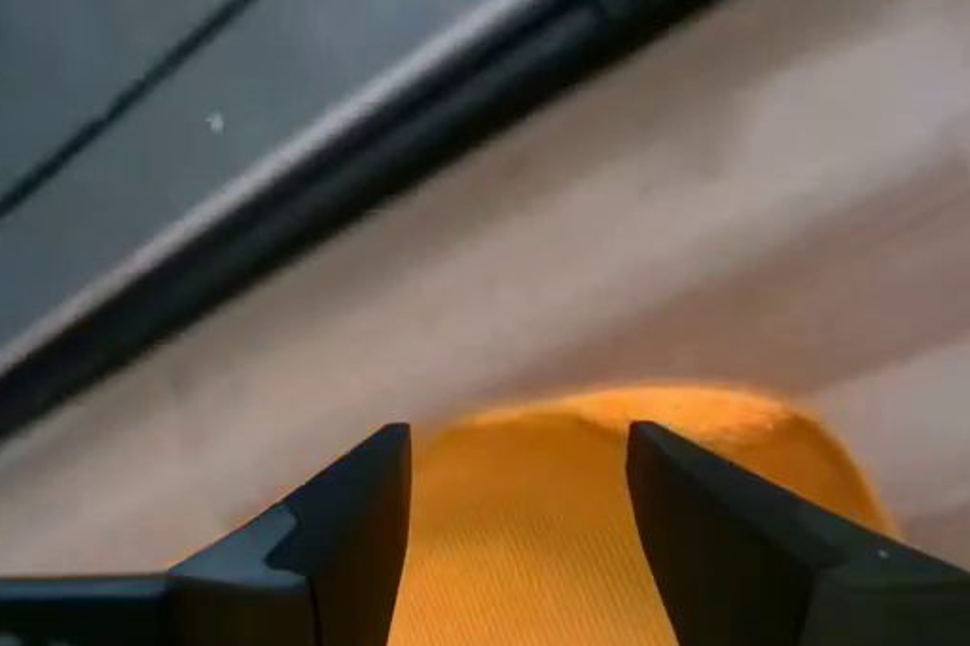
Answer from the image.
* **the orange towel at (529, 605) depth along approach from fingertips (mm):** 25
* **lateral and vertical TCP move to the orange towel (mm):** right 5 / down 60
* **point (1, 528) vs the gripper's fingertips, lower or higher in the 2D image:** lower
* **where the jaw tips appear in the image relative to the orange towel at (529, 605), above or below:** above
